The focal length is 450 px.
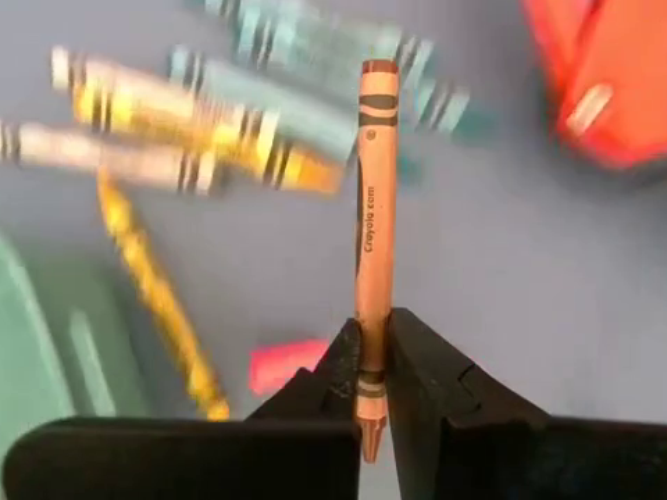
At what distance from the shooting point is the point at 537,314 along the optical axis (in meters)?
0.153

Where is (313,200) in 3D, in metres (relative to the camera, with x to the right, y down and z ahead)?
(-0.007, -0.017, 0.152)

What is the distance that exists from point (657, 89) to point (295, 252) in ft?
0.367

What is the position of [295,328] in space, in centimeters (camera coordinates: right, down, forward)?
(-1.3, 2.6, 15.0)

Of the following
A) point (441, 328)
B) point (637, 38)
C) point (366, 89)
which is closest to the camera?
point (366, 89)

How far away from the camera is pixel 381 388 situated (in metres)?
0.089

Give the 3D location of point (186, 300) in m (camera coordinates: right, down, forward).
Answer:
(-0.049, 0.017, 0.149)

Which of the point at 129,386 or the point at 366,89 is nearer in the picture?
the point at 366,89

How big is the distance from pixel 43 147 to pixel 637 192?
0.653ft

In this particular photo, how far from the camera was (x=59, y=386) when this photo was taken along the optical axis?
0.096 meters

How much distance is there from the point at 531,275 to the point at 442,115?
61 millimetres

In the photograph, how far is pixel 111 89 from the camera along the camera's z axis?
14.7 centimetres

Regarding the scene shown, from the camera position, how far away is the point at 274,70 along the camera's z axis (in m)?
0.153

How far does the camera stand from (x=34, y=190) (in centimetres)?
14.8

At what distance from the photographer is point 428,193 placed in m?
0.153

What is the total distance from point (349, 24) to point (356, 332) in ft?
0.373

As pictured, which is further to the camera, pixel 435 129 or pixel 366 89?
pixel 435 129

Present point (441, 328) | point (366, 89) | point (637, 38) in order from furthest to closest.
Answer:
point (441, 328) > point (637, 38) > point (366, 89)

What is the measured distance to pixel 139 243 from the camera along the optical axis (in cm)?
14.5

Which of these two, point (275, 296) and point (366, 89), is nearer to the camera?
point (366, 89)

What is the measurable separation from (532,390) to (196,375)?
0.111 m

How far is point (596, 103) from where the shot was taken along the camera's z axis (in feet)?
0.417

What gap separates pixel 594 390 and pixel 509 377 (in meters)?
0.029
